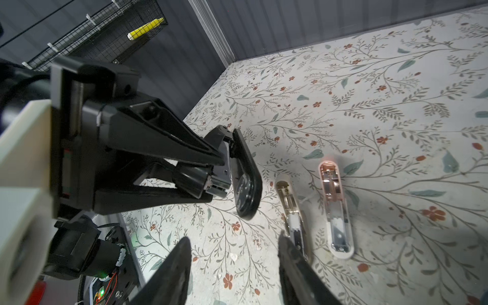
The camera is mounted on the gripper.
- To centre the rose-gold stapler near 335,206 in the shot, which way should the camera pan, right or left?
- Right
- Is it wrong to say the black stapler near 248,179 isn't to the right of the rose-gold stapler near 335,206?
- No
